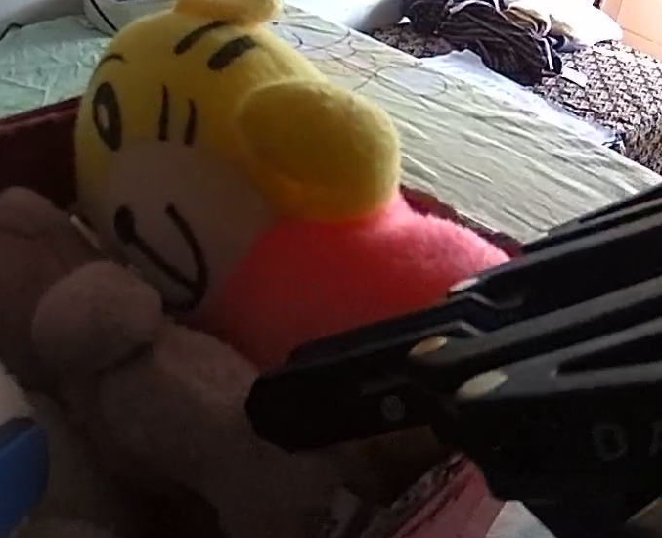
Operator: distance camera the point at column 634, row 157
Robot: 1033 millimeters
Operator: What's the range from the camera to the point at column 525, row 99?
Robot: 953 millimeters
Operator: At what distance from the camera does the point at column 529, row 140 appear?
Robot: 587 millimeters
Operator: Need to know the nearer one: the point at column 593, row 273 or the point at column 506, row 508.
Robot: the point at column 593, row 273
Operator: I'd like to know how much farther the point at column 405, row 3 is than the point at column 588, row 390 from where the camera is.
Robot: 1059 millimeters
